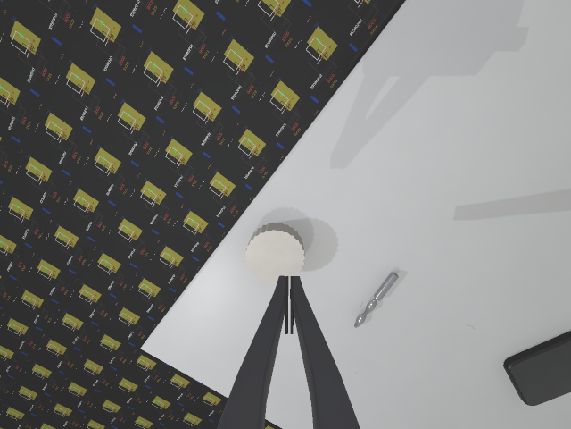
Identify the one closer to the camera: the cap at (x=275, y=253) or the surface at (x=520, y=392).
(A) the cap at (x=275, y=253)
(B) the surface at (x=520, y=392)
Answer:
A
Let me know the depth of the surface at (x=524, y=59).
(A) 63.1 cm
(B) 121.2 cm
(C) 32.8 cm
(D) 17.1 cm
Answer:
D
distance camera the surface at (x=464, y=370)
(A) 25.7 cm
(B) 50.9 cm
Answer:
A
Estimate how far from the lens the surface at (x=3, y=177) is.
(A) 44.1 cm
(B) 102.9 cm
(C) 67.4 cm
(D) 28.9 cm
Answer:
B
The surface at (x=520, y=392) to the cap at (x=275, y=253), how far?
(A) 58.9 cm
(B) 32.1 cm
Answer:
B
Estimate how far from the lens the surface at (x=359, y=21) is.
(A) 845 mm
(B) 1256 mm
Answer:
A
